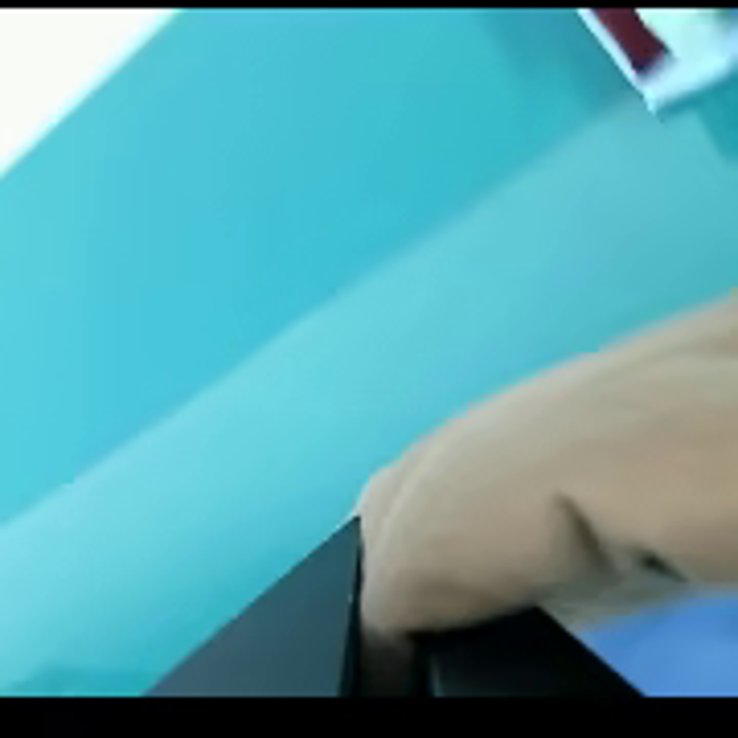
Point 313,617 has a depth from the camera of 123 mm.
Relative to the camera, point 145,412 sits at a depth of 694 mm.
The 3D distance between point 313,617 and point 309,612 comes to 2 mm.
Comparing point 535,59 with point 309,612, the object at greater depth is point 535,59.
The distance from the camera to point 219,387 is 666 mm.
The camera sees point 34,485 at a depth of 730 mm.
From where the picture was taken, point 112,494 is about 687 mm away.
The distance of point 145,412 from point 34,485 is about 120 mm.
